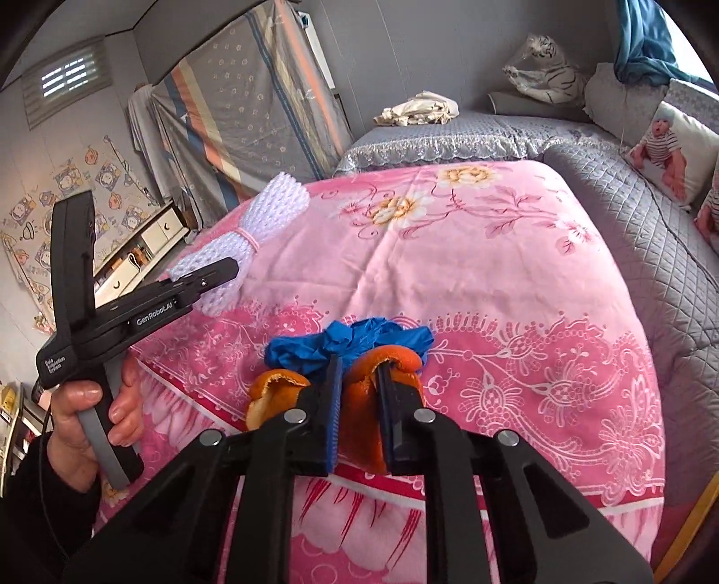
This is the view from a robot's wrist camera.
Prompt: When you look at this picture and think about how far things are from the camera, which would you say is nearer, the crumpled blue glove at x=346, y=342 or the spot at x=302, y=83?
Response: the crumpled blue glove at x=346, y=342

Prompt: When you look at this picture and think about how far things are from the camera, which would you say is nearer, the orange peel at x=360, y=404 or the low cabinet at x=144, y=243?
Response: the orange peel

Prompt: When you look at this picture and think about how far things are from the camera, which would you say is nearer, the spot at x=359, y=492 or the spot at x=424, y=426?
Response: the spot at x=424, y=426

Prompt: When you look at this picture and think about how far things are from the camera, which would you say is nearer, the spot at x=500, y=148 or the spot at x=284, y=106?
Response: the spot at x=500, y=148

